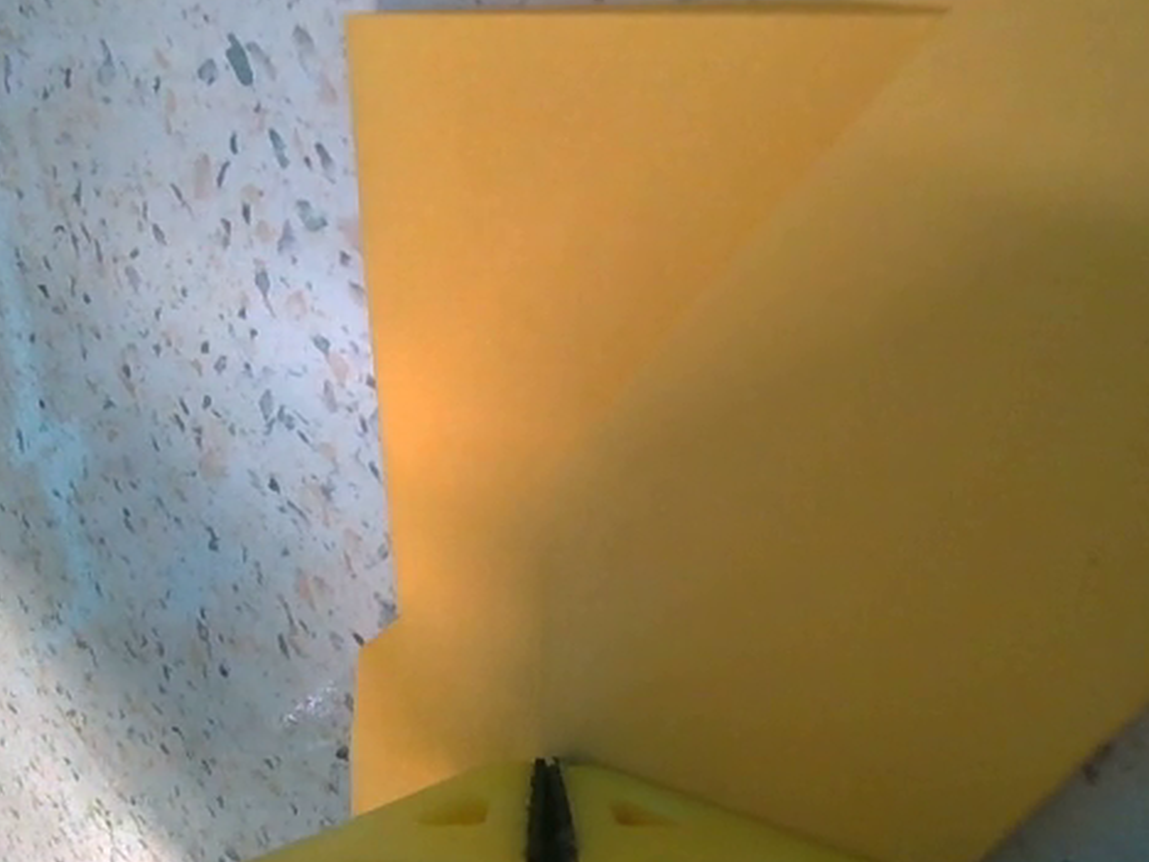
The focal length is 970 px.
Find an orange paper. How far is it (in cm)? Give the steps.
Pixel: (779, 470)
Endpoints: (834, 6), (834, 843)
Apparent size = 843 - 6 = 837 px
Real size ≈ 5.7 cm
Depth = focal length · real size / apparent size = 970 · 5.7 / 837 = 6.6 cm
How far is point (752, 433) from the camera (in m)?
0.065
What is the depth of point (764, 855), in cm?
7.1
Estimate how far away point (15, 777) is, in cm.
22.8
